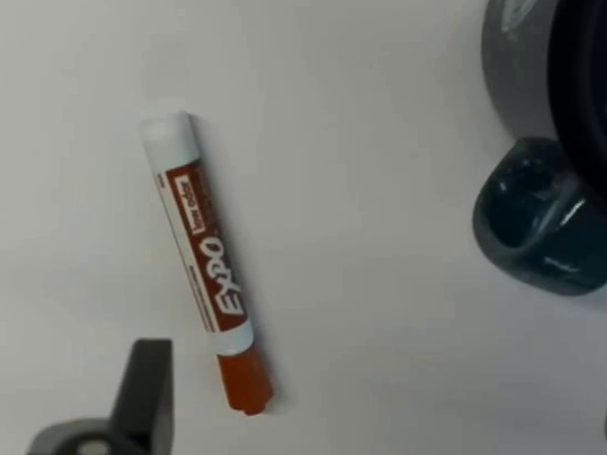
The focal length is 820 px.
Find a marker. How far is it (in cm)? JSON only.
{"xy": [167, 133], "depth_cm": 28.5}
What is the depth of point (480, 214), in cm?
28.1
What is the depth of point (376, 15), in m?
0.277
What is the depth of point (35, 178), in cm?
30.2
